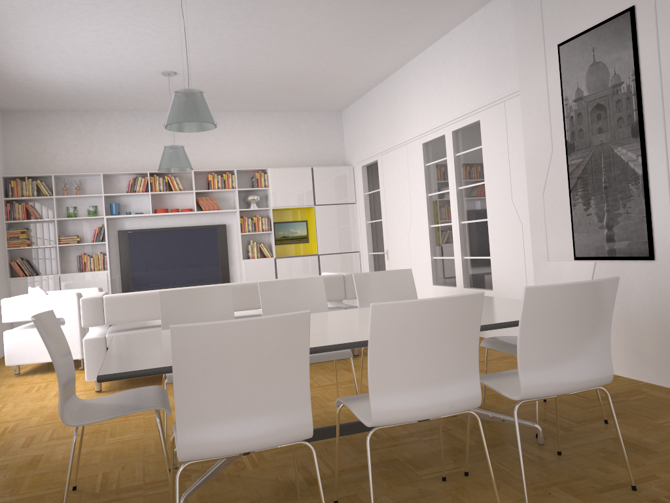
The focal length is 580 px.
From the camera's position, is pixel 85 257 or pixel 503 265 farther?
pixel 85 257

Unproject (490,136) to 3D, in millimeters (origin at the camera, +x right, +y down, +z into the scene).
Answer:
(1626, -1074, 6070)

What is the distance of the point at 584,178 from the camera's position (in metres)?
4.58

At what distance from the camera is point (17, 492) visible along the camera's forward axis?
117 inches

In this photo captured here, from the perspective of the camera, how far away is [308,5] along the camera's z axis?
568 centimetres

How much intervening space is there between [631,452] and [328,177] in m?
7.38

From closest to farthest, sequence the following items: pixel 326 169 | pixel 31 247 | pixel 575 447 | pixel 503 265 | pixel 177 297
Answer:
pixel 575 447
pixel 177 297
pixel 503 265
pixel 31 247
pixel 326 169

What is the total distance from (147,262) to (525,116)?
619cm

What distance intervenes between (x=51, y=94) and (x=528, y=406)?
289 inches

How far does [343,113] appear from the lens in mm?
10277

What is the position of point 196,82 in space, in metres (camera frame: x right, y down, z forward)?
(-1.90, -2.14, 7.95)

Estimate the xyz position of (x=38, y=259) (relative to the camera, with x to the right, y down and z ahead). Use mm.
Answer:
(-4412, 293, 8646)

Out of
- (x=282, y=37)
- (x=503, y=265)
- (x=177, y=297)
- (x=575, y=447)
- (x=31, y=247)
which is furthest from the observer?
(x=31, y=247)

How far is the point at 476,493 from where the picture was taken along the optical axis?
2.58 meters

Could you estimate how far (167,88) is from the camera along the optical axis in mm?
8098

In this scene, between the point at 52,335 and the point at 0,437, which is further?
the point at 0,437

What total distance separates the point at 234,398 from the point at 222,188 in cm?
757

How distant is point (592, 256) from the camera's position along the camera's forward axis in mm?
4557

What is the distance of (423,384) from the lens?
2208mm

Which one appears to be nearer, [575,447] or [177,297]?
[575,447]

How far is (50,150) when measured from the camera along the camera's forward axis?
29.0 feet

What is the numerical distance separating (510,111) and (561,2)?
3.96ft

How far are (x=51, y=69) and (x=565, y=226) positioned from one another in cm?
607
